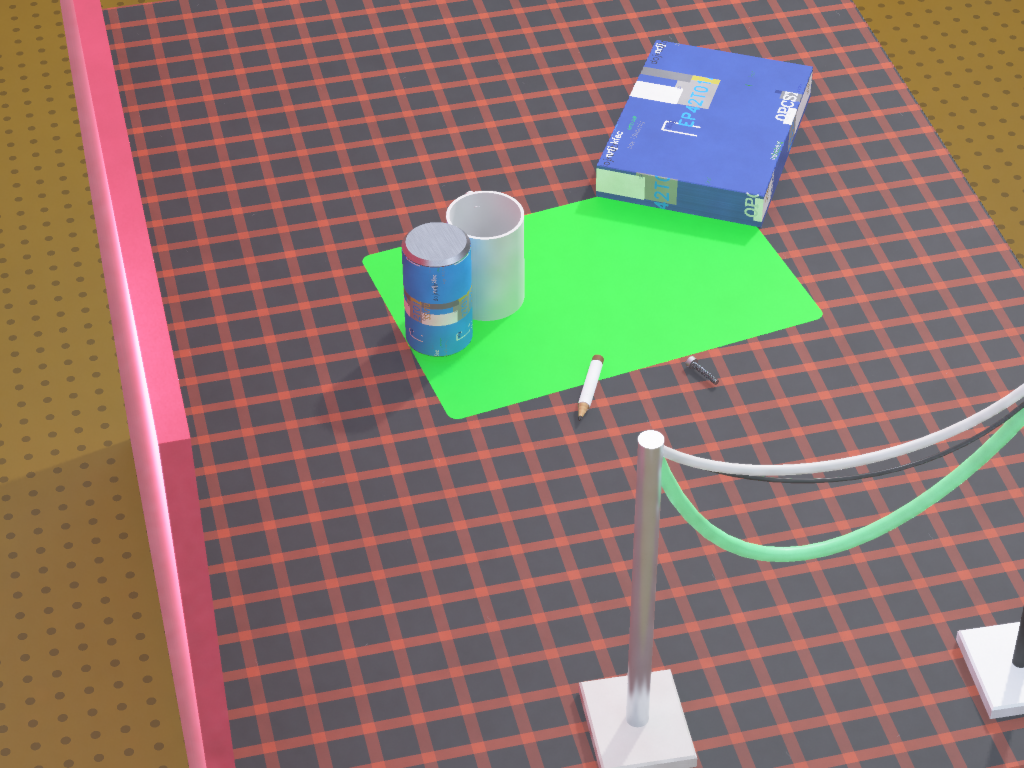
[INFO] depth reading for the spot at <462, 312>: 2.24 m.
[INFO] distance the marker at <590, 384> to the can at <437, 289>: 0.17 m.
[INFO] depth to the box at <705, 133>: 2.47 m.
[INFO] the marker at <590, 384> observed depth: 2.22 m.
